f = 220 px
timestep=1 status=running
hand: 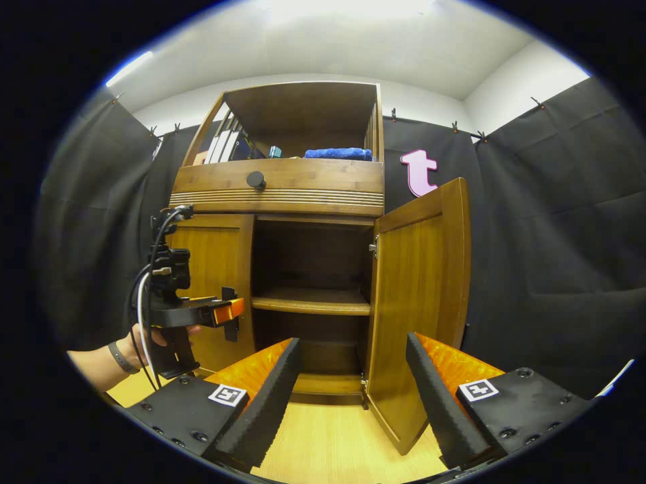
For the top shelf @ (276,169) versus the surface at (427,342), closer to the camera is the surface at (427,342).
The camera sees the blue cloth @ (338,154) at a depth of 551 mm.
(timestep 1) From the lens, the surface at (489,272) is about 845 mm away.
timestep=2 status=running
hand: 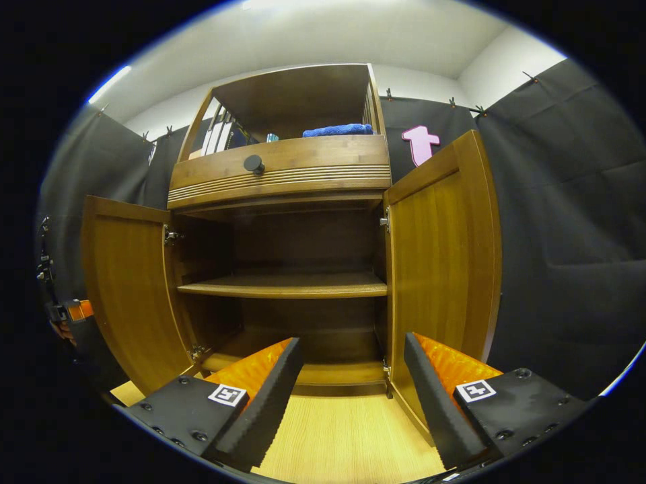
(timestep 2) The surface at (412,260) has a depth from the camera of 322 mm.
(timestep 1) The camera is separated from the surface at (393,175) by 981 mm.
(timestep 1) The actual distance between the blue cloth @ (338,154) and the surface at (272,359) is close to 570 mm.
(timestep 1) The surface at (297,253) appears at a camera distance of 850 mm.
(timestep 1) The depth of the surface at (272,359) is 110 mm.
